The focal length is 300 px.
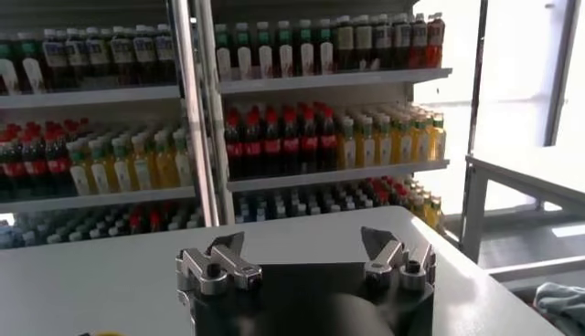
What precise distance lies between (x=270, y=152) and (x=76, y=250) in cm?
68.6

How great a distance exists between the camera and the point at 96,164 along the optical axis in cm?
106.3

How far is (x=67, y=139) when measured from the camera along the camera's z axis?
1.081 meters

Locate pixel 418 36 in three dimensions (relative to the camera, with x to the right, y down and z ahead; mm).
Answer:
(455, -501, 1121)

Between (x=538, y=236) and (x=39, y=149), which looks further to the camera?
(x=538, y=236)

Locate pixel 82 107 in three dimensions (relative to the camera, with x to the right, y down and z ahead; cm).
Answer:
(-93.4, -28.1, 131.5)

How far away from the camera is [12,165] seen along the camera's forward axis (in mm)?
1033

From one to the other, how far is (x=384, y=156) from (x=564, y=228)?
1739 millimetres

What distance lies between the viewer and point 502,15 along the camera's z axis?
5.508 feet

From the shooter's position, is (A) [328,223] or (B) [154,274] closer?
(B) [154,274]

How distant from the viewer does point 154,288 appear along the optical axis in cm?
44.4

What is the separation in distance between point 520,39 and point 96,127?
227.9 centimetres

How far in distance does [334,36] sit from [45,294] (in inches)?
42.05

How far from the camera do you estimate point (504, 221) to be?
2.153 m

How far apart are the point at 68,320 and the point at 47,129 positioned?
41.16 inches

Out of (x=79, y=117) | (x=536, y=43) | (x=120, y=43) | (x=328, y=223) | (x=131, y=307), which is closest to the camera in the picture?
(x=131, y=307)

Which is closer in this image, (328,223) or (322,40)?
(328,223)

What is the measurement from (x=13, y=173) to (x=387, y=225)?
4.081ft

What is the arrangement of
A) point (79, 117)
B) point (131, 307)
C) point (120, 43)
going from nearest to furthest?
point (131, 307) < point (120, 43) < point (79, 117)

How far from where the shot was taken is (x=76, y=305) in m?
0.417

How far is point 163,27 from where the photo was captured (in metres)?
1.033

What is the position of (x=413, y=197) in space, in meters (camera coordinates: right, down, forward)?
(0.487, 0.108, 1.252)

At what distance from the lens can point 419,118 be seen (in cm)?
117.6
